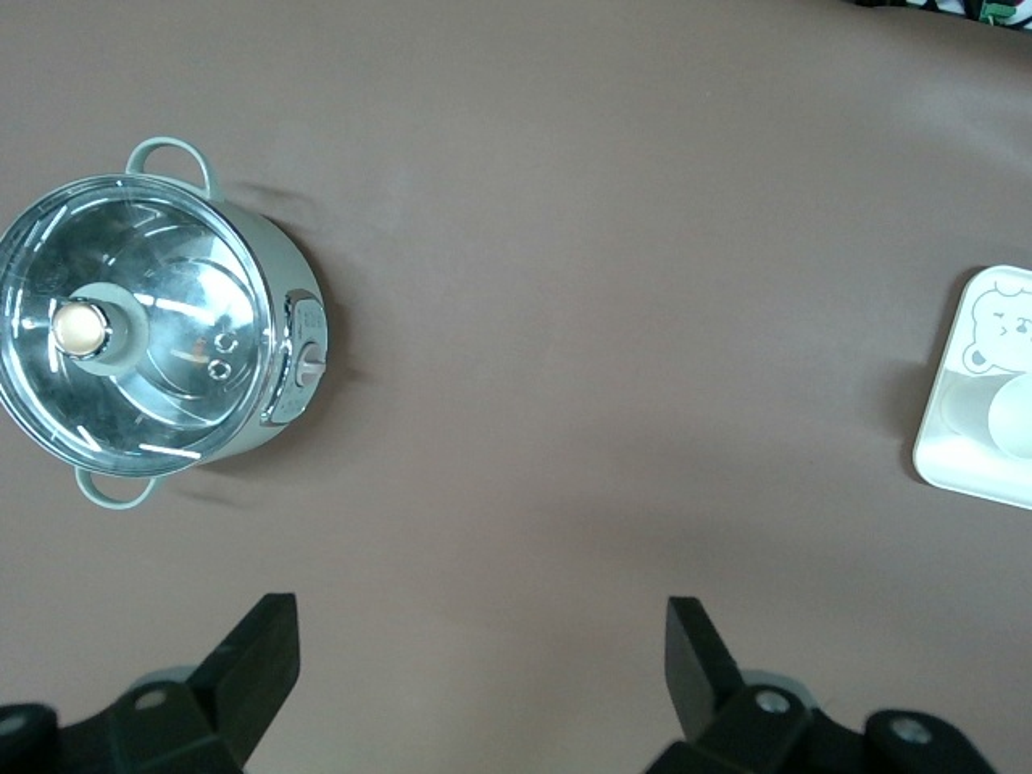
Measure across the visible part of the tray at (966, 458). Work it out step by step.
Physical span ≈ 21.2 cm
Edges: (972, 278), (972, 495)
Apparent span = 495 - 278 = 217 px
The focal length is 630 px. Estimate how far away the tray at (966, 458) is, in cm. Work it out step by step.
Distance from the camera = focal length · physical span / apparent span = 630 · 21.2 / 217 = 61.5 cm
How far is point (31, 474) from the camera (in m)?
0.652
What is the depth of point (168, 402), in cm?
55.8
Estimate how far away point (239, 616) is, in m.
0.659
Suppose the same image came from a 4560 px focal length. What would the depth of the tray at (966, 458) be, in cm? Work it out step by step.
Distance from the camera = focal length · physical span / apparent span = 4560 · 21.2 / 217 = 445.5 cm
